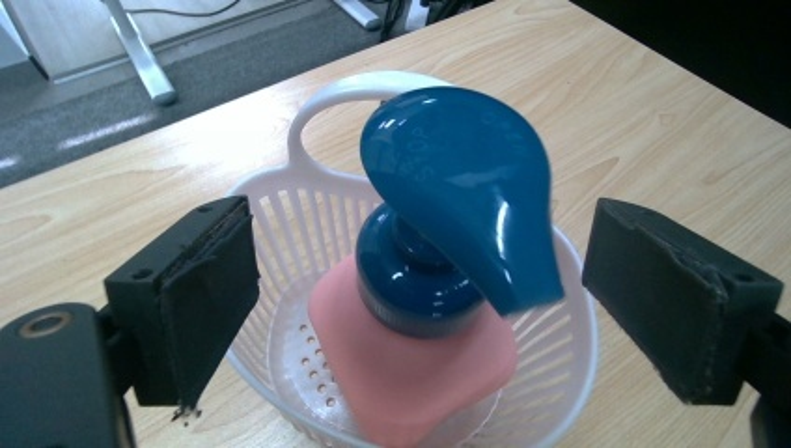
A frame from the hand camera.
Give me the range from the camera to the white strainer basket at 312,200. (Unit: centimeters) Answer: approx. 17.8 cm
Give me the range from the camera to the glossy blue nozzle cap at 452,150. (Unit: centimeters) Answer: approx. 6.6 cm
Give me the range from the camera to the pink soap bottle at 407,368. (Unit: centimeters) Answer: approx. 11.6 cm
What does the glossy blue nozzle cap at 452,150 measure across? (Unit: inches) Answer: approx. 1.0 in
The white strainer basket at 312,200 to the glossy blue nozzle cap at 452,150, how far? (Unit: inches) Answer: approx. 4.8 in
